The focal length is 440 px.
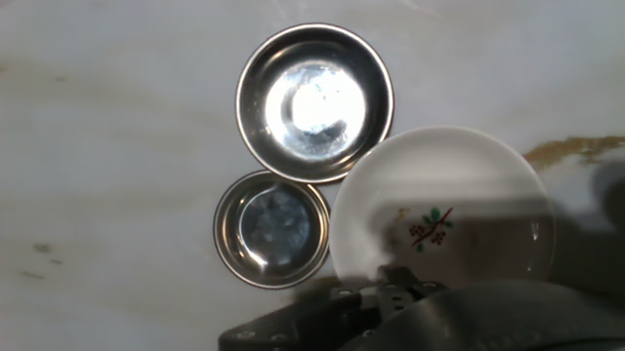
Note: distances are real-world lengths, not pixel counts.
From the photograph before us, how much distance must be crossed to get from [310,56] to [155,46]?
8.5 cm

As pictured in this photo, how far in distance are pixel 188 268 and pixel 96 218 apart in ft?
0.192

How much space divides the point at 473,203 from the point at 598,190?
0.061 meters

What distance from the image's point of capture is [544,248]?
0.690 ft

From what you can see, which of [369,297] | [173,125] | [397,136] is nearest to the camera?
[369,297]

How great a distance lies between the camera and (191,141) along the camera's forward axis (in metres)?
0.237

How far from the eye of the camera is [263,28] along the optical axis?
23.1 cm

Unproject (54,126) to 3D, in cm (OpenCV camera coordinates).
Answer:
(-14.6, -2.8, 24.5)

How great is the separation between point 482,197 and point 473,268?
36 millimetres

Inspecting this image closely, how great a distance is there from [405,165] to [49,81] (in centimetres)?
19.9

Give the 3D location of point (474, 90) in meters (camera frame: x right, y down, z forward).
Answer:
(0.078, -0.044, 0.221)

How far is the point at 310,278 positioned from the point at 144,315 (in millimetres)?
94

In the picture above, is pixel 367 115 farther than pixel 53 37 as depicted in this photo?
No

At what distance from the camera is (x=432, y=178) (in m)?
0.219

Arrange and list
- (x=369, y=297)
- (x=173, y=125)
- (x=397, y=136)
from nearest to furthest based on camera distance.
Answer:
(x=369, y=297) < (x=397, y=136) < (x=173, y=125)

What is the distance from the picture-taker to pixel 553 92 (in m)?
0.218

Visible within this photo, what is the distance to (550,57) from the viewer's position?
21.7 cm

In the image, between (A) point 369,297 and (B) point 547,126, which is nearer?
(A) point 369,297

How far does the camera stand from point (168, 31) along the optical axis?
23.7 centimetres

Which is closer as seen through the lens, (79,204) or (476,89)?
(476,89)

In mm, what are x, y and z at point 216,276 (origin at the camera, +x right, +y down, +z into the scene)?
(-55, 53, 237)

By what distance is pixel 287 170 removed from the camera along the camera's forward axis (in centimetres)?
22.3

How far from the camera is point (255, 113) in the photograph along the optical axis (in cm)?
22.7
